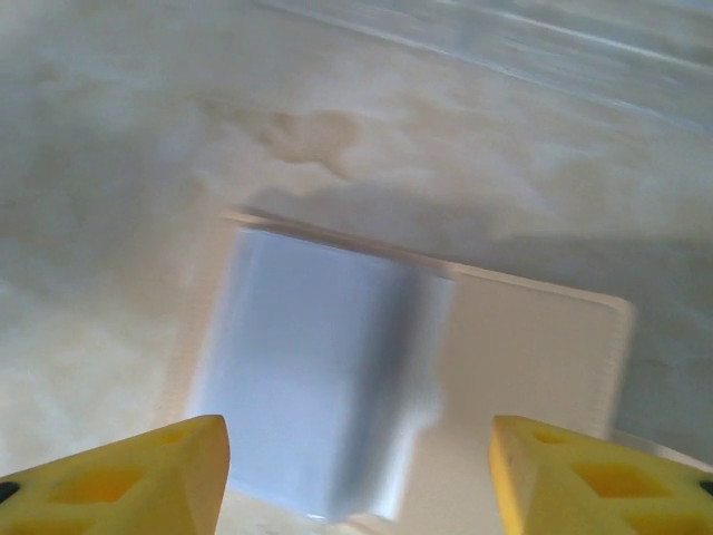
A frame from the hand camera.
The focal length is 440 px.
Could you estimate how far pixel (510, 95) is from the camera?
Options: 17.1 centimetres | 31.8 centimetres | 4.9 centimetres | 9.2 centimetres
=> 17.1 centimetres
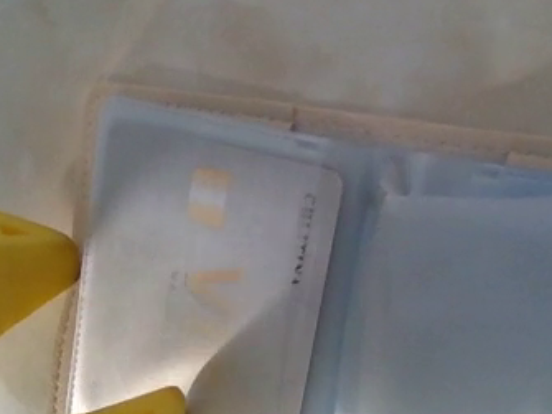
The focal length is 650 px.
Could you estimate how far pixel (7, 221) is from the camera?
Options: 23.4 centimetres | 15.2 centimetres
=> 15.2 centimetres
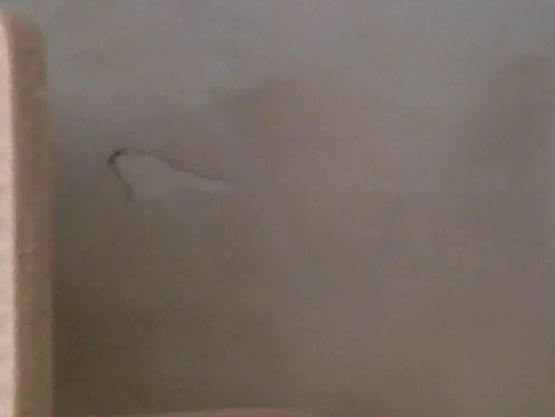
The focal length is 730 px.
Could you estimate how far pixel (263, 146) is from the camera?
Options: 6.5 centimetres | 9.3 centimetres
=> 9.3 centimetres
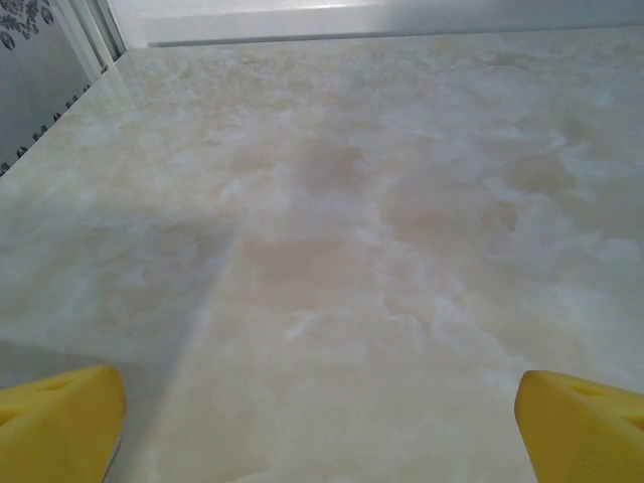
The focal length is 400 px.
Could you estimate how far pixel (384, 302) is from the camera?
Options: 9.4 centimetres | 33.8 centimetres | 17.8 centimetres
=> 17.8 centimetres
